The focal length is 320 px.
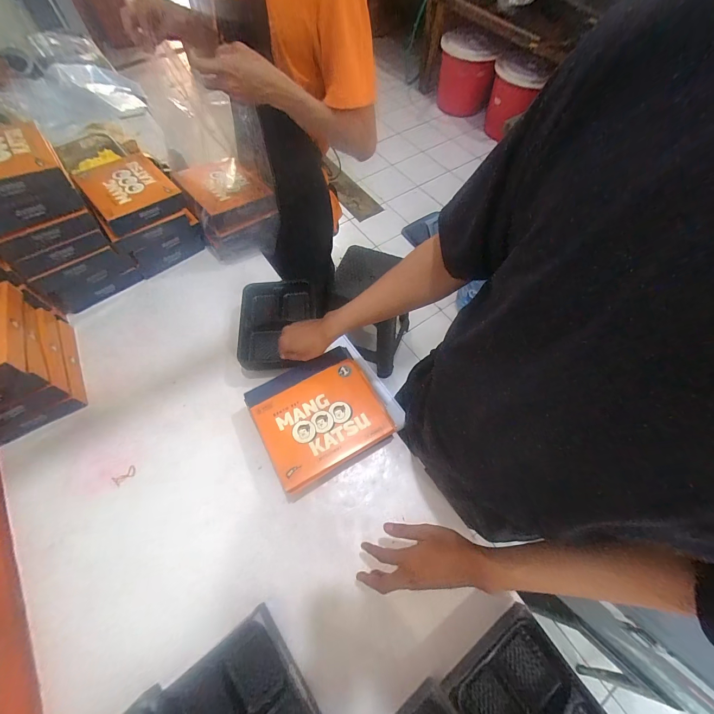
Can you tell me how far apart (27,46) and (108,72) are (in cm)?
27.9

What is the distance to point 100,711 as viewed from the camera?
0.462 meters

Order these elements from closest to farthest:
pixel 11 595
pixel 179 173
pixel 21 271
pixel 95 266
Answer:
pixel 11 595
pixel 21 271
pixel 95 266
pixel 179 173

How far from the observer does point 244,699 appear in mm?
466

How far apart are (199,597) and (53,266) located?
0.732 metres

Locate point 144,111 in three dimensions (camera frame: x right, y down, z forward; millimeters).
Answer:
(-807, -932, 1220)

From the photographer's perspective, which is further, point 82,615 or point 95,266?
point 95,266

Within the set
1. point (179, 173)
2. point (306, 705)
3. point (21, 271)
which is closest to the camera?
point (306, 705)

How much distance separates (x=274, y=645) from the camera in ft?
1.627

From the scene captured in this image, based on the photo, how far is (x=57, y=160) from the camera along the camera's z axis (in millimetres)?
616

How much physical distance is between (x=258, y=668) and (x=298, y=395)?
419 mm

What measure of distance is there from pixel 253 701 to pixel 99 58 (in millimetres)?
1992

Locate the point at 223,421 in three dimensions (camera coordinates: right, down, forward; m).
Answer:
(-0.278, 0.135, 0.669)

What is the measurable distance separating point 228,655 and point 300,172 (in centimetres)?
99.1

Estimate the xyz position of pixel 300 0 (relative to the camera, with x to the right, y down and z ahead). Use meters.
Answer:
(-0.110, -0.697, 0.627)

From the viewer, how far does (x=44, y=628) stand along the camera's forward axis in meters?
0.495

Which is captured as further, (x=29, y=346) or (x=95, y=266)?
(x=95, y=266)

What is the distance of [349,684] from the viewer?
1.562 ft

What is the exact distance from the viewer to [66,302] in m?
0.746

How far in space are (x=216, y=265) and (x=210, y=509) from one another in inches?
24.02

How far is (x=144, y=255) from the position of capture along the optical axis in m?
0.807

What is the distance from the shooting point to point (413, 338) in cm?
162.7

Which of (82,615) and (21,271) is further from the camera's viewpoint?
(21,271)
